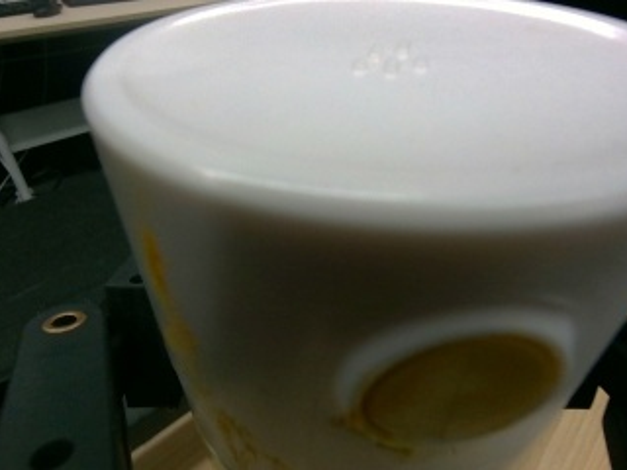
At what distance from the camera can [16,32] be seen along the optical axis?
1.313 meters

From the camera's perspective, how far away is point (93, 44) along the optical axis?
1.933 meters

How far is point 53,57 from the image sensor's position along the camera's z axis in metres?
1.888

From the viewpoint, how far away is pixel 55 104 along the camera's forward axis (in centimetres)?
199.6

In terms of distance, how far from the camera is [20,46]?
1806 mm

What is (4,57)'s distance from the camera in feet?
5.893

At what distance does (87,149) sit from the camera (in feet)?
7.733

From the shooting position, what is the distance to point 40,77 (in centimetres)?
189.7

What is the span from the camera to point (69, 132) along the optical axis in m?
2.041
